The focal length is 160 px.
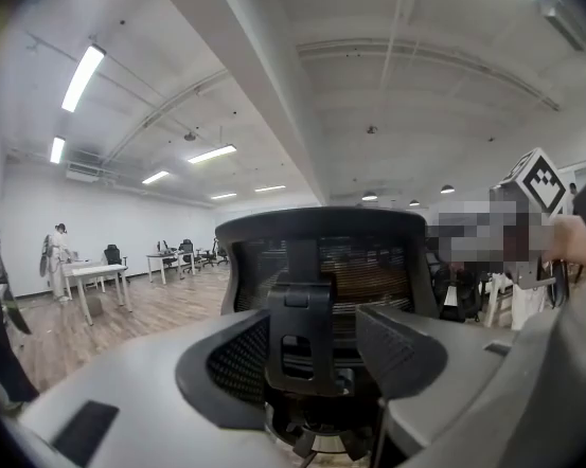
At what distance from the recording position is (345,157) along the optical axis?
439.0cm

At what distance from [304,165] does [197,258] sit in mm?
4977

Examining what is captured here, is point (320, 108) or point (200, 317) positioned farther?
point (320, 108)

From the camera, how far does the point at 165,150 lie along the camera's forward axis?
3281 mm

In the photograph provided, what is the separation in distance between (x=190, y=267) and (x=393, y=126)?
7.028 meters

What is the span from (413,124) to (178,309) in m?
5.848

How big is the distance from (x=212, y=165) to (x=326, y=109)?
12.548ft

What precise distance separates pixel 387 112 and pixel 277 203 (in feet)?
15.623

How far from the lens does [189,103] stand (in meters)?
2.043

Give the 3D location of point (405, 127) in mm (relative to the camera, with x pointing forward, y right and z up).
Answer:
(2789, 2571, 2490)

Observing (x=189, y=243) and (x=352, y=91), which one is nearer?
(x=352, y=91)

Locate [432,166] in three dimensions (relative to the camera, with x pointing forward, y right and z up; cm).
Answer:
(421.1, 488.6, 239.2)

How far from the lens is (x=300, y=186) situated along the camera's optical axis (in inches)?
246.52

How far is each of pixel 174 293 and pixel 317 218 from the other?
12.371 feet

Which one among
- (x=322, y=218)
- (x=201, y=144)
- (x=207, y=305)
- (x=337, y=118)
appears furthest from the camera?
(x=201, y=144)

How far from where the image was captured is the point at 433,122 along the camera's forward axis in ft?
7.719

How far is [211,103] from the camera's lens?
218.2 centimetres

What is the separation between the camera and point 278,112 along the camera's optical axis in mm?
1126

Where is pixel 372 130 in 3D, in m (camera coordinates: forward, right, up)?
(2.328, 1.379, 1.831)

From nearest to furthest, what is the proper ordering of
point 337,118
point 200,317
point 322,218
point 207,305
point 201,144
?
point 322,218, point 200,317, point 207,305, point 337,118, point 201,144

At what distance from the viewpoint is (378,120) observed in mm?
2719

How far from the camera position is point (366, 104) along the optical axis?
232.5 cm

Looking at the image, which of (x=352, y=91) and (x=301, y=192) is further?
(x=301, y=192)
